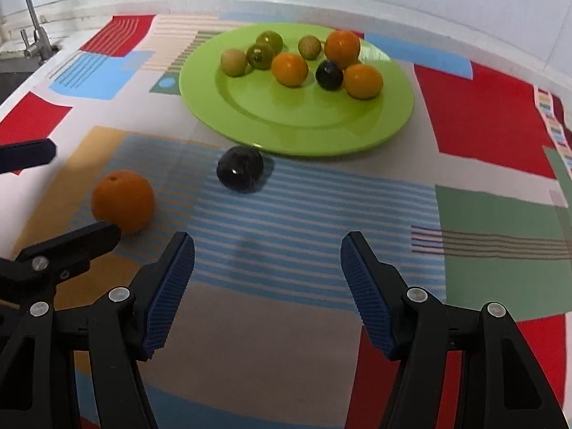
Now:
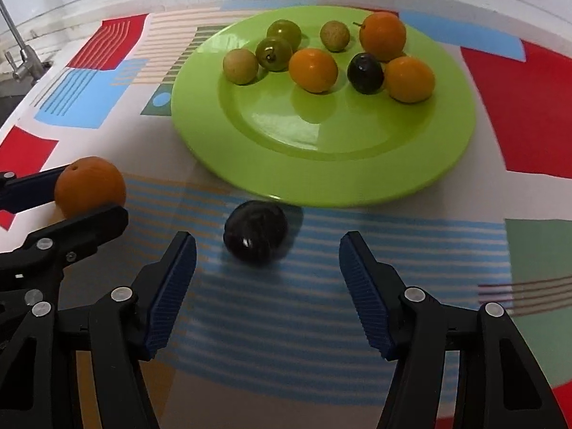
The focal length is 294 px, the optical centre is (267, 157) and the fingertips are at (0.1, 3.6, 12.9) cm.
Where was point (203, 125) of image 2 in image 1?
[203, 102]
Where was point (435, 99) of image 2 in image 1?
[382, 97]
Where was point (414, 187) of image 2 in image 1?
[358, 148]
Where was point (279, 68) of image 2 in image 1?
[263, 67]
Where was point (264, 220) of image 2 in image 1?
[248, 157]
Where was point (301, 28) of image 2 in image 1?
[283, 39]
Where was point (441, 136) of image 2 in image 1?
[383, 120]
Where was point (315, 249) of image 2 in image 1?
[284, 188]
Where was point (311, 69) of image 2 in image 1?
[288, 67]
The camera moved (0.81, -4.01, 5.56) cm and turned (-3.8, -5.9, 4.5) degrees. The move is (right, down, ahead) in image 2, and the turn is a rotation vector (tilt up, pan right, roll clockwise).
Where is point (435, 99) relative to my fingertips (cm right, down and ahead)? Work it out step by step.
Same point in image 1: (382, 97)
Lens distortion: significant, but it mostly cancels in the depth
Without the rotation = (382, 97) rotated by (3.8, 5.9, -4.5) degrees = (415, 62)
Disparity in y = 62 - 99 = -37 px
Pixels from centre = 62 - 157 = -95 px
Depth = (focal length × move down - pixels from centre × move ahead) / disparity = (294 × (-4.01) - (-95) × 5.56) / (-37) = (-1178.94 - (-528.2)) / (-37) = -650.74 / (-37) = 17.6 cm
Right of the camera ≈ 11.6 cm
Down from the camera ≈ -4.0 cm
Offset = (right, down, depth) - fingertips = (11.6, -4.0, 17.6) - (0.1, 3.6, 12.9) = (11.5, -7.6, 4.7) cm
Between the fingers? no
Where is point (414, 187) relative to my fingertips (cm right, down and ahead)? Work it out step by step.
Same point in image 1: (358, 148)
Lens distortion: significant, but it mostly cancels in the depth
Without the rotation = (358, 148) rotated by (3.8, 5.9, -4.5) degrees = (391, 119)
Disparity in y = 119 - 187 = -68 px
Pixels from centre = 119 - 157 = -38 px
Depth = (focal length × move down - pixels from centre × move ahead) / disparity = (294 × (-4.01) - (-38) × 5.56) / (-68) = (-1178.94 - (-211.28)) / (-68) = -967.66 / (-68) = 14.2 cm
Right of the camera ≈ 7.9 cm
Down from the camera ≈ 1.6 cm
Offset = (right, down, depth) - fingertips = (7.9, 1.6, 14.2) - (0.1, 3.6, 12.9) = (7.8, -2.0, 1.3) cm
Between the fingers? no
